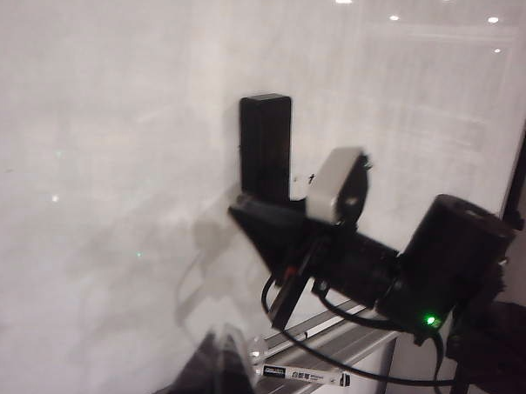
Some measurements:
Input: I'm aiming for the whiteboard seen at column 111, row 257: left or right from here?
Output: left
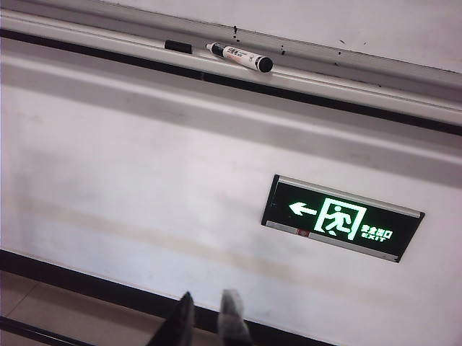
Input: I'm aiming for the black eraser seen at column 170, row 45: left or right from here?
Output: left
